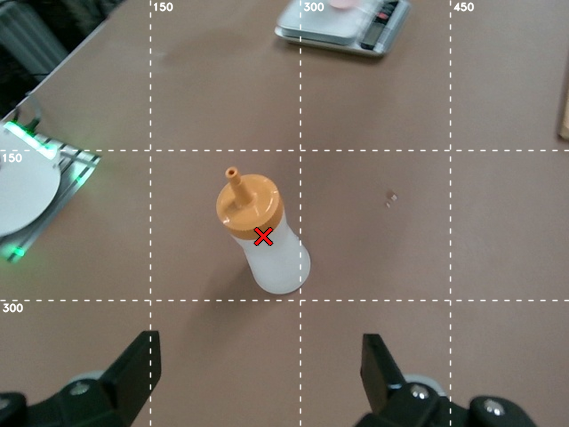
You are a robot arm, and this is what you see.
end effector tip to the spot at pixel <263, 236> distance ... 13.5 cm
